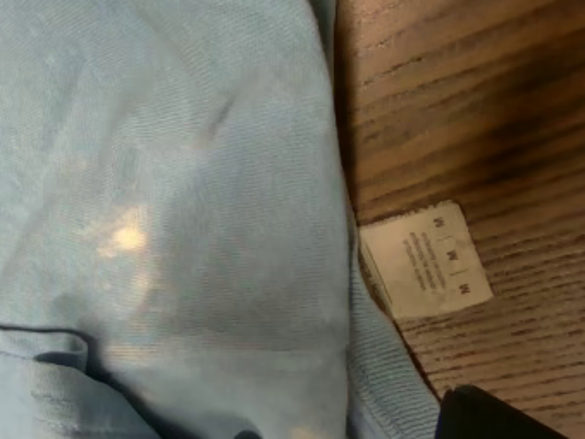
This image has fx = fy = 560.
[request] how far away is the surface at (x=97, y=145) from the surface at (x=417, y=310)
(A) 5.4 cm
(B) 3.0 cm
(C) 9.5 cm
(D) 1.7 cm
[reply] (C) 9.5 cm
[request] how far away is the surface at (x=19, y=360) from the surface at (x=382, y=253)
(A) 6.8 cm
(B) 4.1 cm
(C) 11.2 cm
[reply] (C) 11.2 cm
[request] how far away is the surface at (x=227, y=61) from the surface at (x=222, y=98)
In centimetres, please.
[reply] 0.9 cm
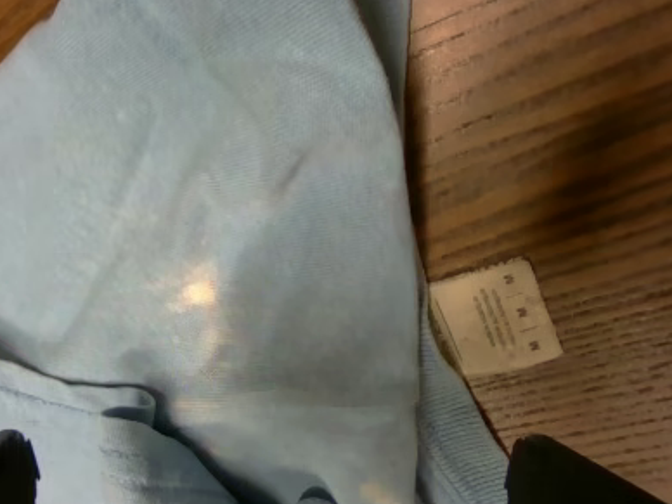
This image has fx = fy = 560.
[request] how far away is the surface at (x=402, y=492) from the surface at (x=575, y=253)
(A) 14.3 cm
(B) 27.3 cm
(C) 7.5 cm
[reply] (C) 7.5 cm
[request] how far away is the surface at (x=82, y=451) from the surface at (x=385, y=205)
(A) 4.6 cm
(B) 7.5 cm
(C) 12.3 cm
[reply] (C) 12.3 cm
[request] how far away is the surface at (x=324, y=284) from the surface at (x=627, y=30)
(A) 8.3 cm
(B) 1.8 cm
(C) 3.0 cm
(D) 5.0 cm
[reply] (A) 8.3 cm
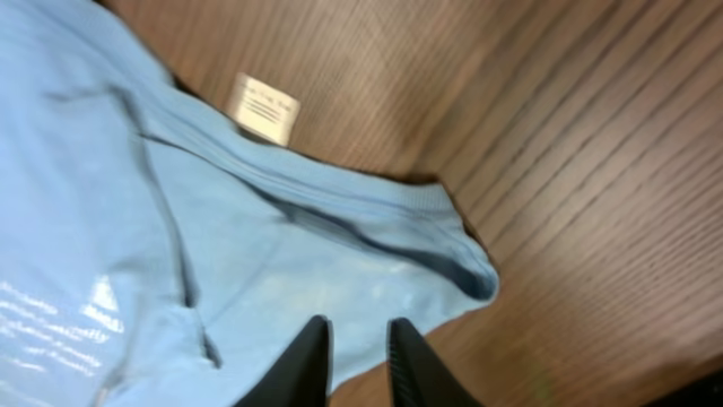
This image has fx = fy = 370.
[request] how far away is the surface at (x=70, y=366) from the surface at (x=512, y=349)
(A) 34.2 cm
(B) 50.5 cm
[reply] (A) 34.2 cm
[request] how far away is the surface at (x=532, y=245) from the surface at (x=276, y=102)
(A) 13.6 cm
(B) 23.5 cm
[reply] (A) 13.6 cm
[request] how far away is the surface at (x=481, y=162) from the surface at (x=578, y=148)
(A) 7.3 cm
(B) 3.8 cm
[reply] (B) 3.8 cm
